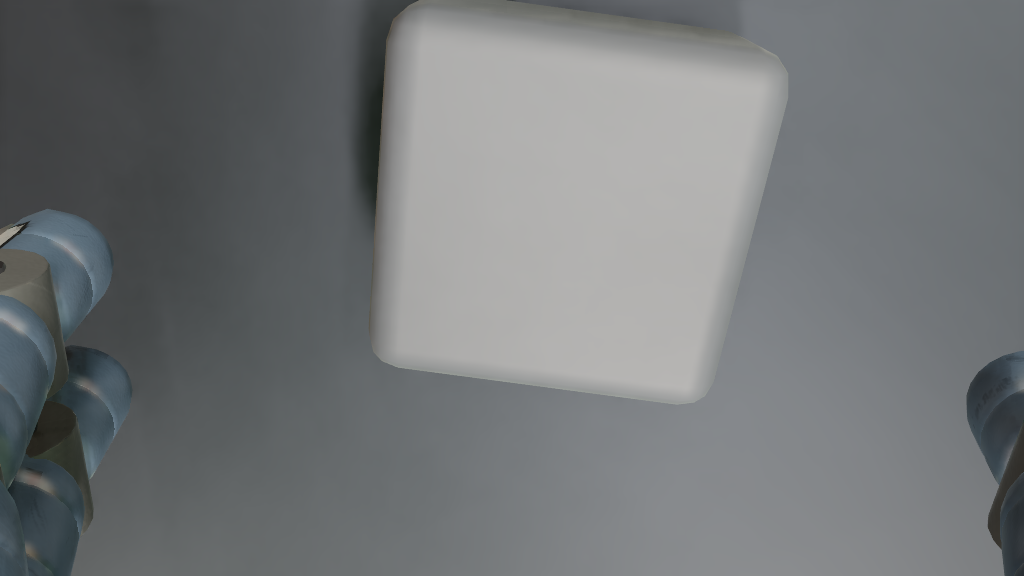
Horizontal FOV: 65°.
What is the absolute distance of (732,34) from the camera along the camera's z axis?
6.96 inches

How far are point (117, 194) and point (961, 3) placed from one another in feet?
0.700

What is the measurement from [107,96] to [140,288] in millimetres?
53

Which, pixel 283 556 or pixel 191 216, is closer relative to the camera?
pixel 191 216

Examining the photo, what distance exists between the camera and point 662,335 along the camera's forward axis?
0.571 ft

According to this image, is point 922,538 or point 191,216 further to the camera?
point 922,538

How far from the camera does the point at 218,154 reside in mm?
209

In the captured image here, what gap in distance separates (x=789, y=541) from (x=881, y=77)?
140 mm

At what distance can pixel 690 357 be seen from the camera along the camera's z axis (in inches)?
6.92

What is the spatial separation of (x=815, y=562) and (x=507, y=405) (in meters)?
0.110

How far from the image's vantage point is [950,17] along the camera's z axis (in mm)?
188

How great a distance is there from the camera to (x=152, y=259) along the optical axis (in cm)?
22.1

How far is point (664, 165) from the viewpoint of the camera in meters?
0.159

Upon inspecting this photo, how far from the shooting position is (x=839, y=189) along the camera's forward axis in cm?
20.5

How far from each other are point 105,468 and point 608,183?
18.6cm

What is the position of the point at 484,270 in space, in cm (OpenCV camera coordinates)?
(-0.6, -0.4, 17.0)

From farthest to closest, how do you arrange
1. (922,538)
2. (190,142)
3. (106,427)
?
(922,538) → (190,142) → (106,427)

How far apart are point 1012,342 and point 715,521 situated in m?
0.097

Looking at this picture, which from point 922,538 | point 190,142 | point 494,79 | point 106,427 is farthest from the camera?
point 922,538

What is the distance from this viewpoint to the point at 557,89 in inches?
6.07

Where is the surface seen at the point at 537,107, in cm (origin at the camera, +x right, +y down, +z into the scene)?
(0.5, -3.5, 15.6)

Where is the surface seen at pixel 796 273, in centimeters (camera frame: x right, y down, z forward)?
(7.5, -0.4, 21.5)

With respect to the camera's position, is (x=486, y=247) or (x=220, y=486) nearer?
(x=486, y=247)
